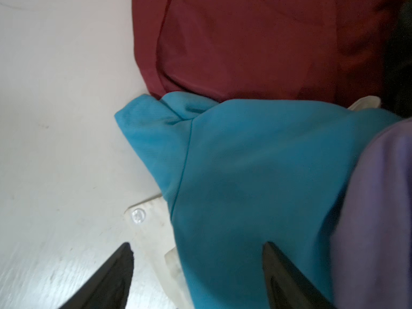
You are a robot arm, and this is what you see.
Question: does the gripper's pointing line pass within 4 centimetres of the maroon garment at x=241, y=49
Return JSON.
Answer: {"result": false}

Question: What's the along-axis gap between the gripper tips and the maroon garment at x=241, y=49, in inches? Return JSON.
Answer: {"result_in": 4.3}

